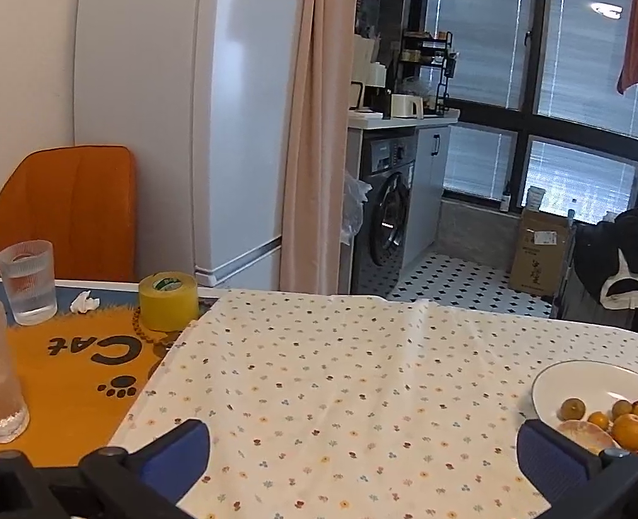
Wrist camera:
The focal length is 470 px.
If I'm looking through this camera, how far away is pixel (227, 151)? Tell me briefly.
Somewhere near 107 centimetres.
If I'm looking through this camera, how far away is pixel (488, 255)? Tell me briefly.
Somewhere near 284 centimetres.
If I'm looking through this camera, how far away is pixel (624, 315)? Tell me briefly.
Somewhere near 117 centimetres.
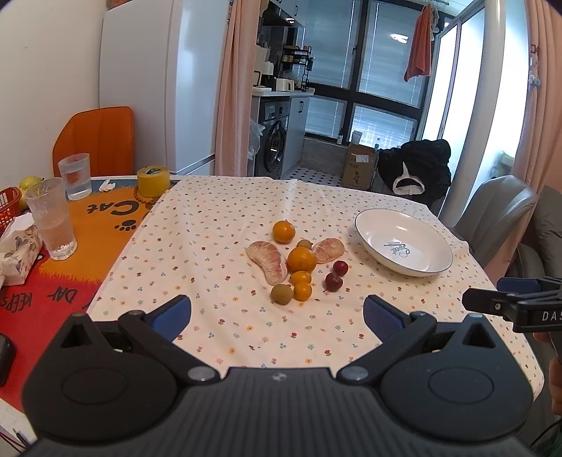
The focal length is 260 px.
If I'm looking through this camera, how far away is pixel (366, 23)? Tell me briefly.
Somewhere near 200 centimetres.
If I'm looking through this camera, how far away is pixel (232, 240)? Tell me briefly.
Somewhere near 44 centimetres.
If I'm looking through this camera, how far away is pixel (263, 435)? Tell me briefly.
Somewhere near 4 centimetres.
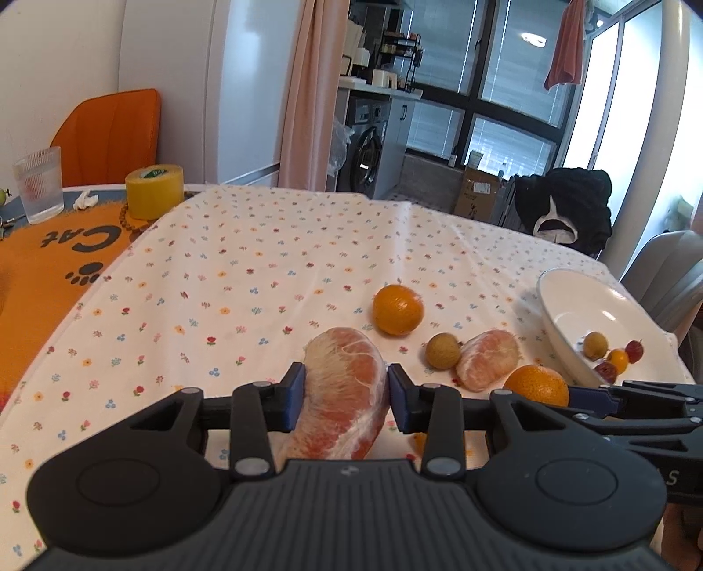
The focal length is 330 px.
If I'm looking through this camera, how far away is pixel (536, 161)? Tell me briefly.
Somewhere near 223 centimetres.
If I'm looking through this camera, how far away is pixel (463, 100)? Tell me briefly.
Somewhere near 222 centimetres.
If I'm looking through this camera, how far away is pixel (391, 276)? Tell me briefly.
Somewhere near 30 centimetres.
